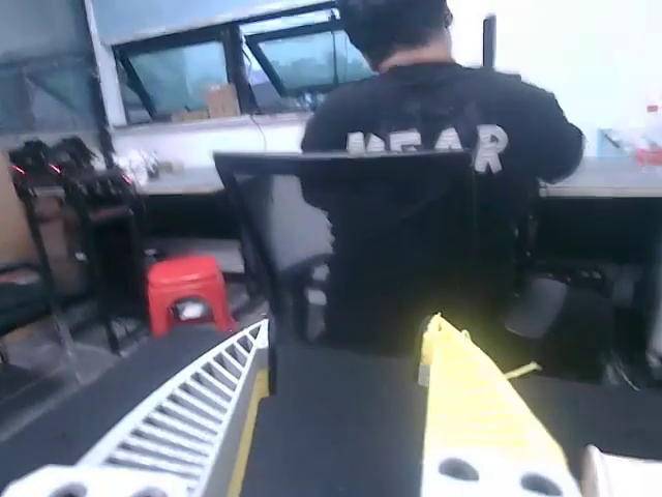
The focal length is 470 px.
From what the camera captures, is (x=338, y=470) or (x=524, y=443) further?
(x=338, y=470)

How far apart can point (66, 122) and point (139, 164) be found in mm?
738

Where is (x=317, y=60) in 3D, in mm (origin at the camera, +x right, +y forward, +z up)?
(-9, 2353, 906)

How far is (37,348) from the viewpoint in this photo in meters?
2.045

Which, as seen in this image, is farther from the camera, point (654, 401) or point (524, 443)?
point (654, 401)

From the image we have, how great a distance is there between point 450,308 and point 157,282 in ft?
4.475

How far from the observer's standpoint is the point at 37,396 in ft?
5.526

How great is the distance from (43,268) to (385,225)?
5.031ft

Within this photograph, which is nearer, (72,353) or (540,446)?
(540,446)

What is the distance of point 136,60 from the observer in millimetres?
2839

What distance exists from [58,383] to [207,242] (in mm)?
981

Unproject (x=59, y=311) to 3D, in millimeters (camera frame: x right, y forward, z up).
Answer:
(-935, 1704, -248)

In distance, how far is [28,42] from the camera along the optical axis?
2704 mm

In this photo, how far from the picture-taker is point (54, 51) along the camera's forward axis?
2807 mm

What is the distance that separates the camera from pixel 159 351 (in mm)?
666

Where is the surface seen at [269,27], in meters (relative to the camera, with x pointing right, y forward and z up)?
(-0.250, 2.388, 1.085)

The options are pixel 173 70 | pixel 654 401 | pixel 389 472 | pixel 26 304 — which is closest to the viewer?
pixel 389 472

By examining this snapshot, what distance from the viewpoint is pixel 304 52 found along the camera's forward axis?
2.368 m

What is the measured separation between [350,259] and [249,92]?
79.33 inches

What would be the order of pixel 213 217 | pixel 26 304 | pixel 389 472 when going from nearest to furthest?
pixel 389 472 → pixel 26 304 → pixel 213 217

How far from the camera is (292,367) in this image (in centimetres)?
59.5

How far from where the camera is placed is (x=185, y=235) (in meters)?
2.553

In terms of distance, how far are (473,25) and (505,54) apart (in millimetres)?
165
